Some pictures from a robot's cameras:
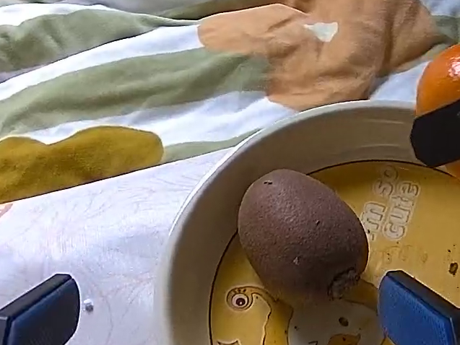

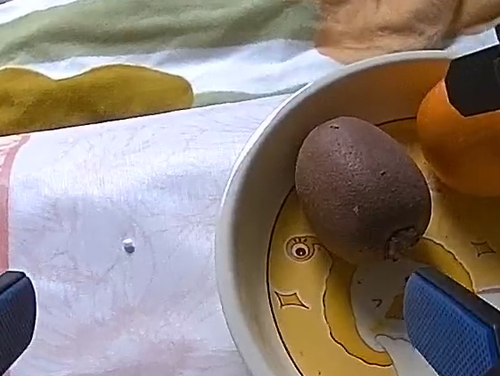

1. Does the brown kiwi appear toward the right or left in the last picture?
right
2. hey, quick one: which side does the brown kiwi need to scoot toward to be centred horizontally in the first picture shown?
left
